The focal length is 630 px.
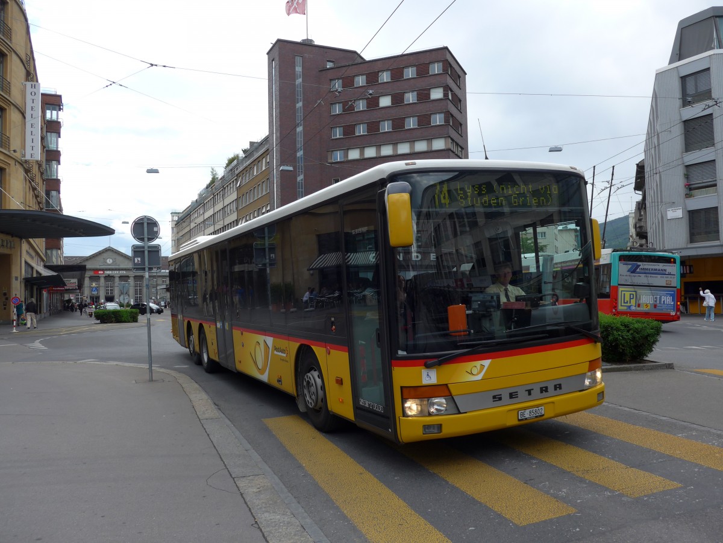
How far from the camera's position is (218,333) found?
1180 cm

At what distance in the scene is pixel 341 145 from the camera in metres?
58.8

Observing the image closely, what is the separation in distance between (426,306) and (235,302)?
568 centimetres

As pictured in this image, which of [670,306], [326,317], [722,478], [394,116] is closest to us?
[722,478]

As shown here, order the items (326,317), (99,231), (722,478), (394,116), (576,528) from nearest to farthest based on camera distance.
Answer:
(576,528) < (722,478) < (326,317) < (99,231) < (394,116)

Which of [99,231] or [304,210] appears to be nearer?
[304,210]

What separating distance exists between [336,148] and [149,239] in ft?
157

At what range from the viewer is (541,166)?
19.9 ft

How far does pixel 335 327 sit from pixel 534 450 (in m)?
2.32

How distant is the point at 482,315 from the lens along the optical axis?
217 inches

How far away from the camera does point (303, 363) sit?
7.59 metres

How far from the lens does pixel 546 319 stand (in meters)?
5.83

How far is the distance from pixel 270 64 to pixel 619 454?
6309 centimetres

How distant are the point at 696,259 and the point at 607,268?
2184cm

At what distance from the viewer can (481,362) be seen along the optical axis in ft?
17.8

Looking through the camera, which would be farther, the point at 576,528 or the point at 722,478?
the point at 722,478

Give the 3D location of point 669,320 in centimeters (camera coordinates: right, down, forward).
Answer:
(1138, 181, 2309)

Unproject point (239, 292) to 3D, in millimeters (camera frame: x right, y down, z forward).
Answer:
(-1970, 345, 10102)

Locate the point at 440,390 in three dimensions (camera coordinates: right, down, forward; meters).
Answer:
(0.67, 1.01, 5.32)

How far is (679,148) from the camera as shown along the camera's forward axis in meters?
40.7

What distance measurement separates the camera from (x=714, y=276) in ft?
131

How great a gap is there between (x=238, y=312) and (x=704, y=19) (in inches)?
1742

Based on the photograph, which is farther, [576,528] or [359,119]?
[359,119]
